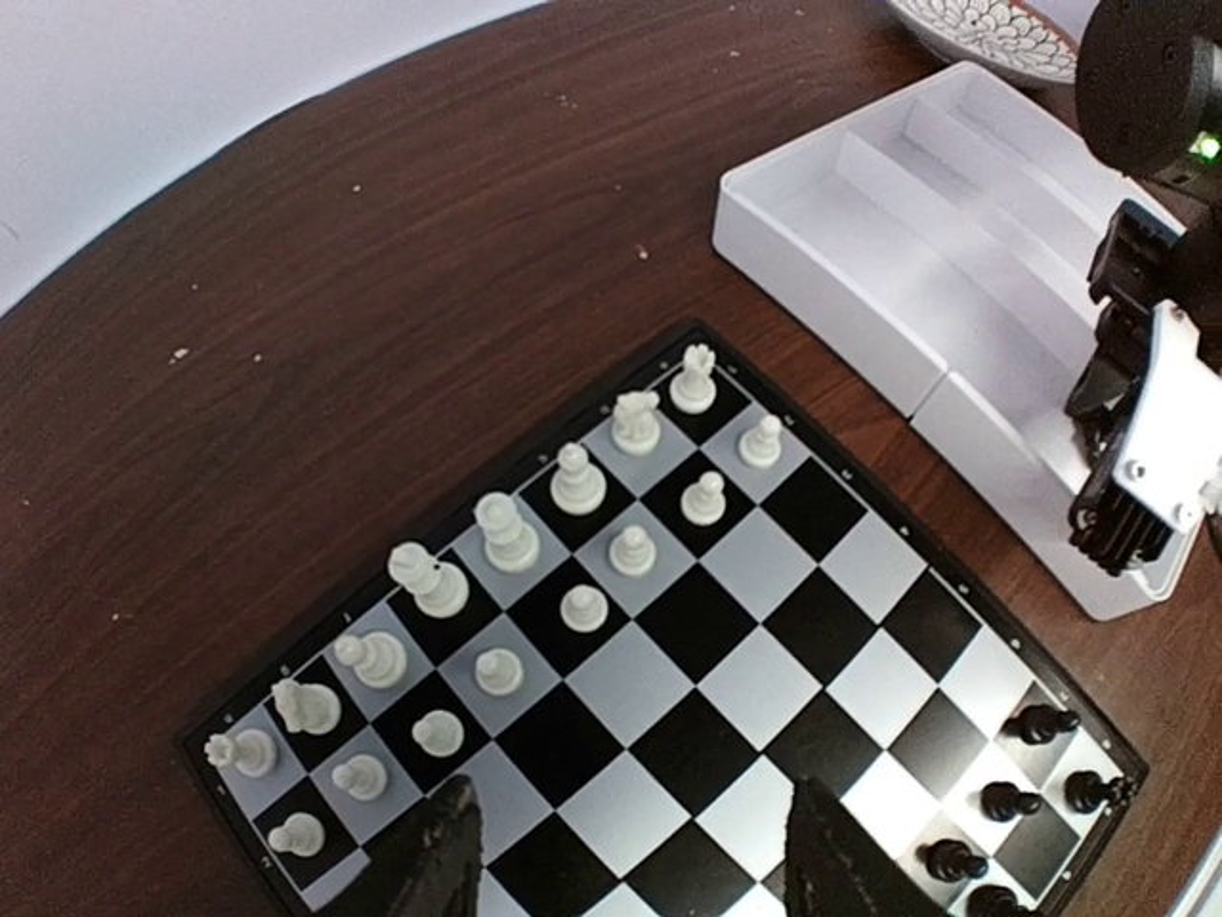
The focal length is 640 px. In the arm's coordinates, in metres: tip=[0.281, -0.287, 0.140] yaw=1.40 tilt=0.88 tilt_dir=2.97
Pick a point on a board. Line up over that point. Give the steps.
Board: pixel (755, 660)
Going straight down, the gripper lands at: (630, 791)
Offset right in the picture ≈ 0.043 m
Offset up in the picture ≈ 0.044 m
Picture right, in the arm's axes = (cos(yaw), sin(yaw)) = (cos(1.40), sin(1.40)) = (0.170, 0.985)
Picture up, in the arm's axes = (-sin(yaw), cos(yaw)) = (-0.985, 0.170)
Move = offset right × picture right + offset up × picture up = 0.043 × (0.170, 0.985) + 0.044 × (-0.985, 0.170) = (-0.036, 0.050) m
New position = tip + move = (0.281, -0.287) + (-0.036, 0.050) = (0.245, -0.237) m
Length of the move = √((-0.036)² + 0.050²) = 0.062 m
Lined up to begin with (within 0.02 m)? 0.062 ≥ 0.02, so no
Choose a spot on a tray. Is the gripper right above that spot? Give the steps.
Tray: pixel (860, 251)
Going straight down, the gripper lands at: (630, 791)
Offset right in the picture ≈ 0.118 m
Offset up in the picture ≈ 0.249 m
Picture right, in the arm's axes = (cos(yaw), sin(yaw)) = (cos(1.40), sin(1.40)) = (0.170, 0.985)
Picture up, in the arm's axes = (-sin(yaw), cos(yaw)) = (-0.985, 0.170)
Move = offset right × picture right + offset up × picture up = 0.118 × (0.170, 0.985) + 0.249 × (-0.985, 0.170) = (-0.225, 0.159) m
New position = tip + move = (0.281, -0.287) + (-0.225, 0.159) = (0.056, -0.128) m
Length of the move = √((-0.225)² + 0.159²) = 0.276 m
Lined up (within 0.02 m)? 0.276 ≥ 0.02, so no
